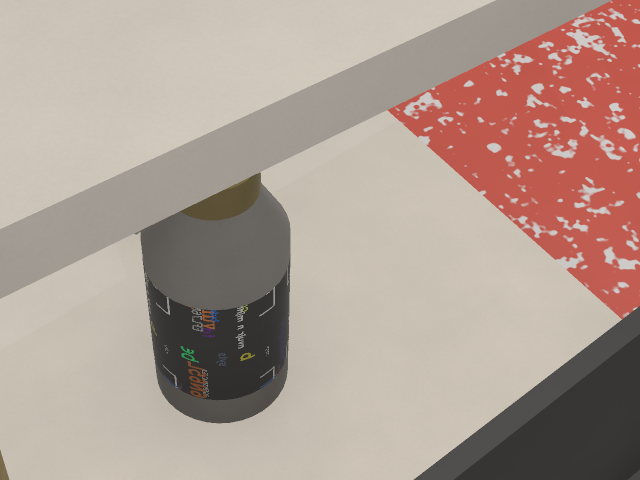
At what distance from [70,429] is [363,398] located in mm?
108

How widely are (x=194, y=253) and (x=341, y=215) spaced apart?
14.2 centimetres

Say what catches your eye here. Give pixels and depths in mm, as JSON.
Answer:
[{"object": "bottle", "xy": [220, 302], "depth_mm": 389}]

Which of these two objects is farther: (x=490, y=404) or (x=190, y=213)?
(x=490, y=404)

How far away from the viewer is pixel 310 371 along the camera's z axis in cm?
45.7

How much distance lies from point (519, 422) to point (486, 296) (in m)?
0.166

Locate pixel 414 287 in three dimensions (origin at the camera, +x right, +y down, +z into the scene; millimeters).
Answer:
(38, 19, 487)

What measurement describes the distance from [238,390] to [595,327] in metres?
0.147

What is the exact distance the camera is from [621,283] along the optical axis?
20.17 inches

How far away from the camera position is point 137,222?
215 mm

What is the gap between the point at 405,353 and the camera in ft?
1.524

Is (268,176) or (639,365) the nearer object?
(639,365)

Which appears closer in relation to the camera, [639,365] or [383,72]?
[383,72]

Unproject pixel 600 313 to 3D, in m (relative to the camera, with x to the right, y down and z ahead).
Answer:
(0.112, 0.029, 0.481)

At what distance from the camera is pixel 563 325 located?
47.6 centimetres

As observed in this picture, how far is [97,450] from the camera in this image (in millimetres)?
431

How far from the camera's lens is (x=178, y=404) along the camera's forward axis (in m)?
0.440

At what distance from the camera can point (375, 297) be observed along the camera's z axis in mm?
482
